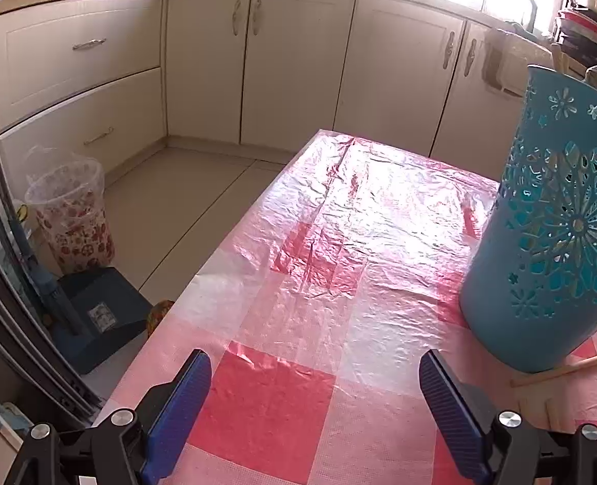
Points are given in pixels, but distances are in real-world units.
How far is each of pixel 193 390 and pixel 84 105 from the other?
1083 millimetres

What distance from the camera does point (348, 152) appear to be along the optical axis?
0.347 metres

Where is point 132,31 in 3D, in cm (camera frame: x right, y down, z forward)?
(-60.9, -78.4, 84.5)

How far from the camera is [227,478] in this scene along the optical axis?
0.314ft

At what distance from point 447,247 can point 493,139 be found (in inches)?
38.58

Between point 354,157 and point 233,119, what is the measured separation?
1000mm

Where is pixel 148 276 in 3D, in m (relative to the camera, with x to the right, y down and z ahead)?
(-0.392, 0.081, 0.756)

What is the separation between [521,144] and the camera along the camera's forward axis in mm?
129

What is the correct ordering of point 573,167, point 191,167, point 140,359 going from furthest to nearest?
point 191,167 → point 140,359 → point 573,167

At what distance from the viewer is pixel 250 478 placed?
9.8 cm

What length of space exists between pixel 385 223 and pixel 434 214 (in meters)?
0.060

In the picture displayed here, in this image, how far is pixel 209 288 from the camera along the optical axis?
17.2 centimetres

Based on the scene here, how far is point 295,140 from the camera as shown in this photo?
118.9 centimetres

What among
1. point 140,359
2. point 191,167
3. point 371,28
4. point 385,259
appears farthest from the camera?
point 191,167

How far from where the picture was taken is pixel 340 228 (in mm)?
235

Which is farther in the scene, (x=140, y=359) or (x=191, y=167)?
(x=191, y=167)

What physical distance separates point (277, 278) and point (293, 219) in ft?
0.201

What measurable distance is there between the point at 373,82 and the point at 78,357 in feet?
3.754

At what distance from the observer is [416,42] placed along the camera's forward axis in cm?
84.1

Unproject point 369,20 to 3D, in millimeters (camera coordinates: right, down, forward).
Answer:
(221, -746, 842)

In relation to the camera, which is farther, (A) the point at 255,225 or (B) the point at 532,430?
(A) the point at 255,225

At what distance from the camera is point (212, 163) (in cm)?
125.5

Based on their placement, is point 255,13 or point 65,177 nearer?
point 65,177
